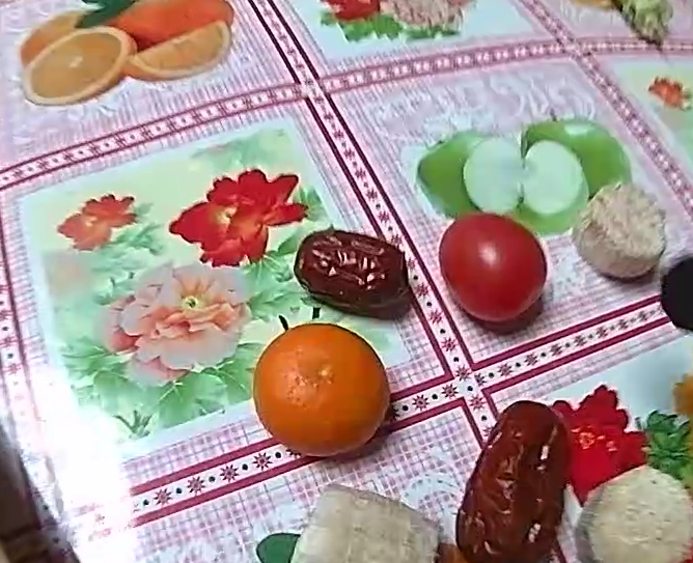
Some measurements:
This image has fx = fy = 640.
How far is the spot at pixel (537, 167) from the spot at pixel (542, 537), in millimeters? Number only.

136

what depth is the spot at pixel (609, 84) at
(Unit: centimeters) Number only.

25.8

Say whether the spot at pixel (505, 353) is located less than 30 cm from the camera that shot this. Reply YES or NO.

YES

